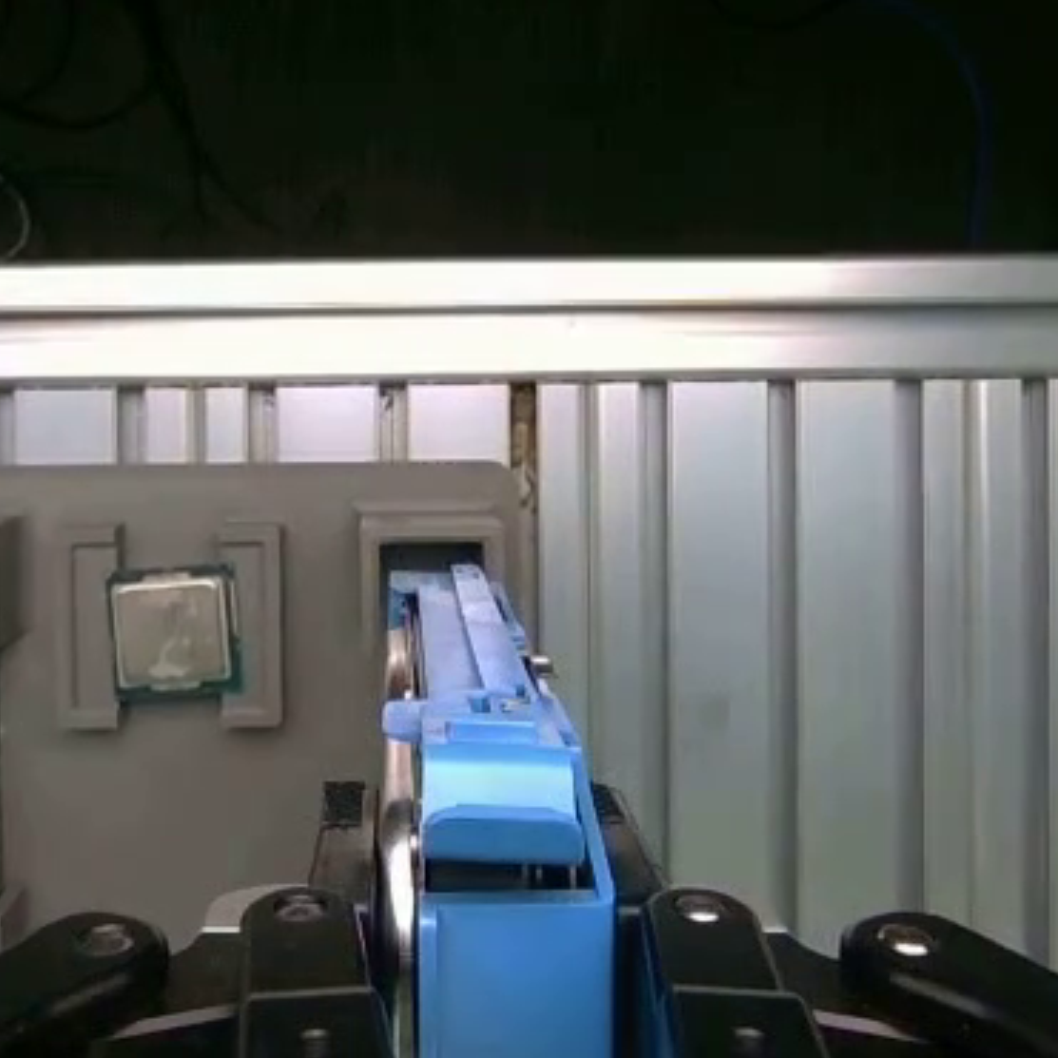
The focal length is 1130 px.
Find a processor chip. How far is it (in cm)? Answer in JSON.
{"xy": [172, 614], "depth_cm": 32.2}
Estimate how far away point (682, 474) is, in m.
0.346
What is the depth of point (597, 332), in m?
0.346
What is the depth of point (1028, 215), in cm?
120.6
